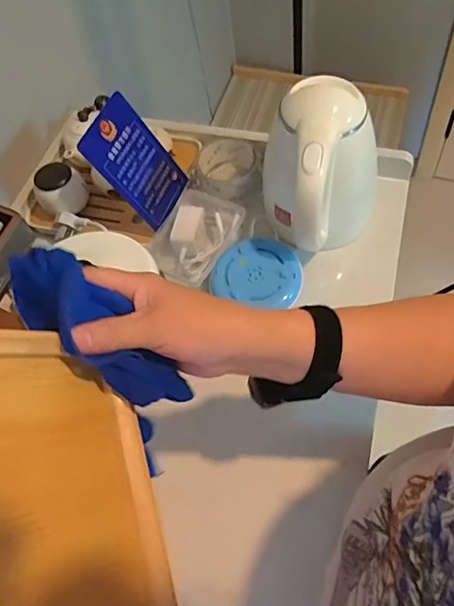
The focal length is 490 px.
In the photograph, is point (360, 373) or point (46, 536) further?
point (360, 373)

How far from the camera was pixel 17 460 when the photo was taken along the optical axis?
11.06 inches

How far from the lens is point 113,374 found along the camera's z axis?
1.084 ft

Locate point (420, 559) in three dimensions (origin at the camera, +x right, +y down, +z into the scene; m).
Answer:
(0.101, 0.132, 0.249)

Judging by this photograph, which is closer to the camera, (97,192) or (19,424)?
(19,424)

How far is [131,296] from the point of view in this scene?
0.338 meters

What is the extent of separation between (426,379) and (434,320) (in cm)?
4.5

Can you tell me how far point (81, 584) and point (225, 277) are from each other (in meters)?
0.366

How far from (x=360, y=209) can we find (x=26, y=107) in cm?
57.0

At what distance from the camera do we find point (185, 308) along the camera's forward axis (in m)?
0.333

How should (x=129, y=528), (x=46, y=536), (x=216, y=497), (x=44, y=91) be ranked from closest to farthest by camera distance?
1. (x=46, y=536)
2. (x=129, y=528)
3. (x=216, y=497)
4. (x=44, y=91)

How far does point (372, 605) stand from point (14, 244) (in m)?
0.504

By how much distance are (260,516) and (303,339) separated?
247 mm

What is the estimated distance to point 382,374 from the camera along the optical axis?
1.205ft

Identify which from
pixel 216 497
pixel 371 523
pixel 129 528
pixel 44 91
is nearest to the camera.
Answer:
pixel 129 528

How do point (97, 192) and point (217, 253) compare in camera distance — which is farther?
point (97, 192)

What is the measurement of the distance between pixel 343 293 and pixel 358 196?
0.195 m

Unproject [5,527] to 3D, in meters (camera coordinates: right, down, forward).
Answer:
(-0.111, 0.114, 0.264)

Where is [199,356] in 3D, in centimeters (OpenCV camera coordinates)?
(-1.7, 3.6, 33.2)

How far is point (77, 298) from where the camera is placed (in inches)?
12.77

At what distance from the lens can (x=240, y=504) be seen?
1.651 feet

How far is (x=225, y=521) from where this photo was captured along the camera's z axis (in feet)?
1.623

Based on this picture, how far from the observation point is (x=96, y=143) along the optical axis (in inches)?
22.61
